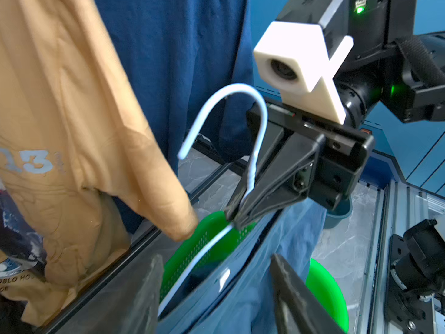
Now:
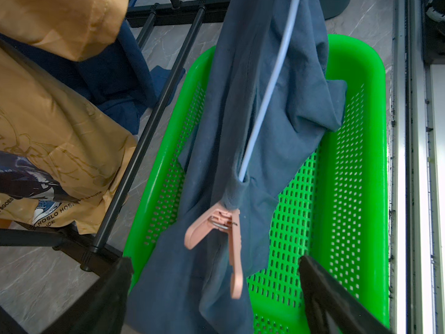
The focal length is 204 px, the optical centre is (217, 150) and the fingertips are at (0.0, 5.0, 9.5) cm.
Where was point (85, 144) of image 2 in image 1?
[95, 250]
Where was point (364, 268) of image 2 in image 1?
out of view
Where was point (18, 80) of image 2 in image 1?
[90, 209]
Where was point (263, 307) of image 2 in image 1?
out of view
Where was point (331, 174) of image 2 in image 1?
out of view
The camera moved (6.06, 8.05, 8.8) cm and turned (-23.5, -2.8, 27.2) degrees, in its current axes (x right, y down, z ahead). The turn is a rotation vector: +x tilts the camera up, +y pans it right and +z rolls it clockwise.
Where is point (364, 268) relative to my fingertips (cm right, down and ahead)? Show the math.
Same point in image 1: out of view, so can't triangulate
Depth by eye ≈ 18.1 cm
Right of the camera ≈ 13.1 cm
Down from the camera ≈ 9.9 cm
Offset = (right, down, depth) - fingertips = (13.1, 9.9, 18.1) - (0.0, 5.0, 9.5) = (13.1, 4.9, 8.6) cm
Between the fingers? no
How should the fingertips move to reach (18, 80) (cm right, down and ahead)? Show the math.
Same point in image 1: (90, 209)
Lens distortion: small
Corrected for the turn = (90, 209) rotated by (23.5, 2.8, -27.2) degrees = (131, 170)
Parallax in x = 131 - 18 = 113 px
Pixels from centre = 131 - 217 = -86 px
Depth = (focal length * move right - pixels from centre * move ahead) / parallax = (204 * 6.06 - (-86) * 8.8) / 113 = (1236.24 - (-756.8)) / 113 = 1993.04 / 113 = 17.6 cm
Right of the camera ≈ -17.2 cm
Down from the camera ≈ -5.7 cm
Offset = (right, down, depth) - fingertips = (-17.2, -5.7, 17.6) - (0.0, 5.0, 9.5) = (-17.2, -10.7, 8.1) cm
Between the fingers? no
